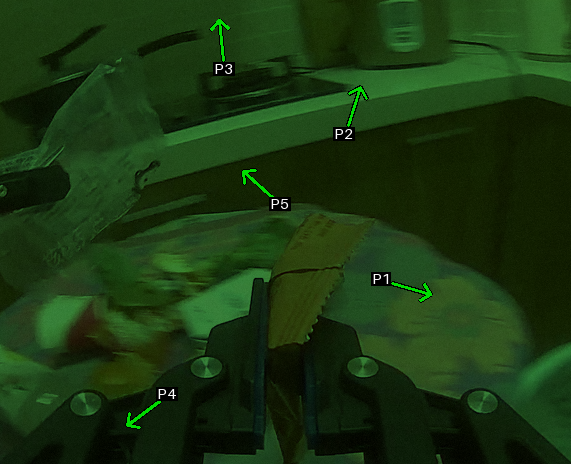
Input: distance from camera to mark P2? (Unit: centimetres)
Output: Approximately 68 cm
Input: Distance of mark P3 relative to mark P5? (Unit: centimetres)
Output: Approximately 65 cm
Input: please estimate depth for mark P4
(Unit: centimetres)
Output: Approximately 7 cm
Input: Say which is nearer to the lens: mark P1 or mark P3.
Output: Mark P1
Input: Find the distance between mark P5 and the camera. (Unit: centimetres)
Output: Approximately 60 cm
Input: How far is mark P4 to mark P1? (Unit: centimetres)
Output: Approximately 30 cm
